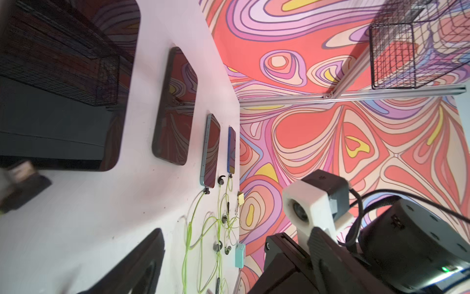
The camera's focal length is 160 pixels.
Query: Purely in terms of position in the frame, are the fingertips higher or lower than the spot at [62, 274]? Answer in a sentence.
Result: The fingertips are higher in the frame.
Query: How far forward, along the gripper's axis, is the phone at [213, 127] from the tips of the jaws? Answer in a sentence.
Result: Counting only the direction the gripper points, the phone at [213, 127] is ahead of the jaw tips by 286 millimetres.
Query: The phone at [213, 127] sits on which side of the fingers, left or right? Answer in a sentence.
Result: To line up with the phone at [213, 127], the gripper must shift left.
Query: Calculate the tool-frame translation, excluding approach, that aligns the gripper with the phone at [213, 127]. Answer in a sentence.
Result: To line the gripper up with the phone at [213, 127] in its own frame, it should move 51 millimetres left and 47 millimetres down.
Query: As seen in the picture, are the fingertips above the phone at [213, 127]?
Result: No.
